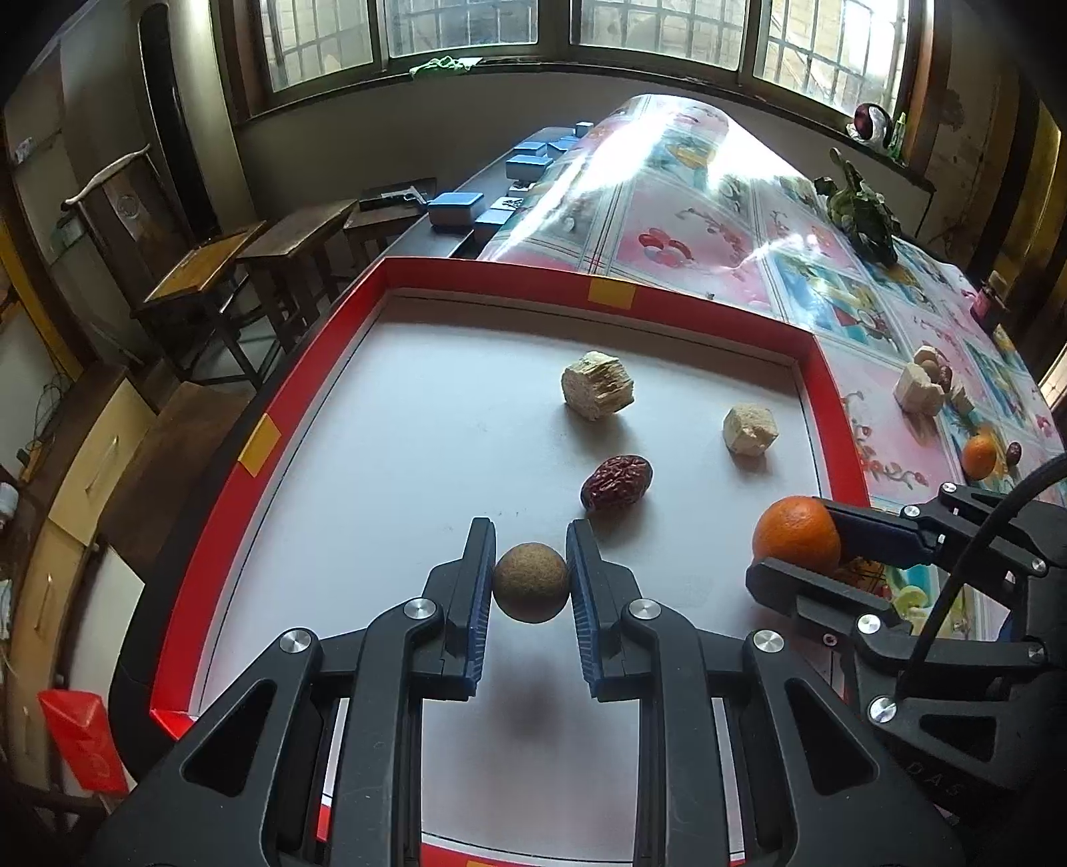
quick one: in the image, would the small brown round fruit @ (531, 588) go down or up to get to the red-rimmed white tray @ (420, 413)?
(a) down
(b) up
b
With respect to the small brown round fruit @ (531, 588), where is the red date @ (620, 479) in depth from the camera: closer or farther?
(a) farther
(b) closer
a
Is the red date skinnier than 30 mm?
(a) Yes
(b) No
a
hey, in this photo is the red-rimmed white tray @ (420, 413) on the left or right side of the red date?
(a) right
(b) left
b
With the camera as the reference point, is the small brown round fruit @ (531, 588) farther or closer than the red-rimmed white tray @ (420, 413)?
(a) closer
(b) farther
a
